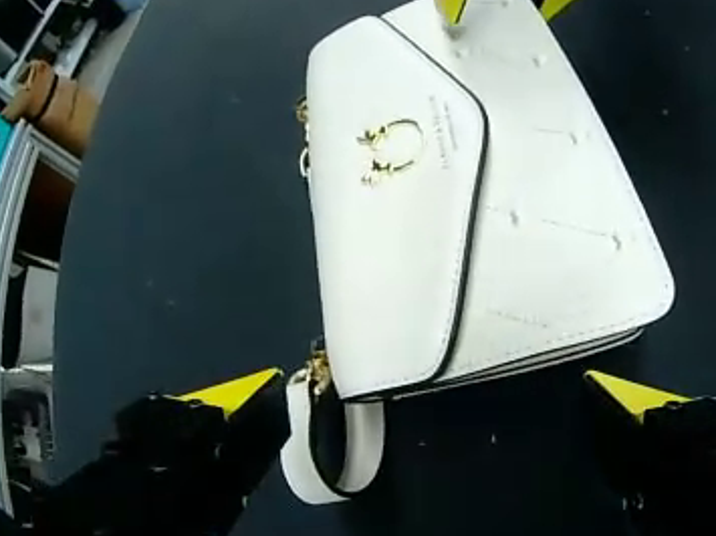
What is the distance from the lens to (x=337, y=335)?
16.9 cm

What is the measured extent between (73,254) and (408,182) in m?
0.369

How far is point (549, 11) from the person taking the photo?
0.595 ft

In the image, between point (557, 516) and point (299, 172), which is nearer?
point (557, 516)

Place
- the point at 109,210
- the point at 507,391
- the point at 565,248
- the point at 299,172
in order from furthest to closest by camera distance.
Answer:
1. the point at 109,210
2. the point at 299,172
3. the point at 507,391
4. the point at 565,248

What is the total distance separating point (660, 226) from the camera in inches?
6.71

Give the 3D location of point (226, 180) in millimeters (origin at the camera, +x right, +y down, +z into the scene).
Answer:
(-96, -61, 293)

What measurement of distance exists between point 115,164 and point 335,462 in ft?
1.159

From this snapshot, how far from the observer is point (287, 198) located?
10.43 inches

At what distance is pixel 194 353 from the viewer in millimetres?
260

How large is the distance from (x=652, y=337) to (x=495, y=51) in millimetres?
155

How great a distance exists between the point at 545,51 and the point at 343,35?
0.115 metres

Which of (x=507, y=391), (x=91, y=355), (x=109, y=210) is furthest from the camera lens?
(x=109, y=210)

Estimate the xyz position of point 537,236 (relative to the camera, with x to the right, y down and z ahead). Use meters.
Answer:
(0.063, -0.011, 0.142)

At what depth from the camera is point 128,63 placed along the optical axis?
0.455 m

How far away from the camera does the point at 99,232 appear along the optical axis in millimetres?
351

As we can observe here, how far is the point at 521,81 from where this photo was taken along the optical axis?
0.164 metres

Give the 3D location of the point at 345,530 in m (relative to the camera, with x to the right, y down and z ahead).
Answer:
(-0.012, 0.136, 0.191)

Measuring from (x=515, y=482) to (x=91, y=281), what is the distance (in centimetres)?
36.4

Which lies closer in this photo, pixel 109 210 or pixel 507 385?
pixel 507 385

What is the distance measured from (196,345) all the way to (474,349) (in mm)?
190

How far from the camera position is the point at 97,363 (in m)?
0.303

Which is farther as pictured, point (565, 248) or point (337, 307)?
point (337, 307)
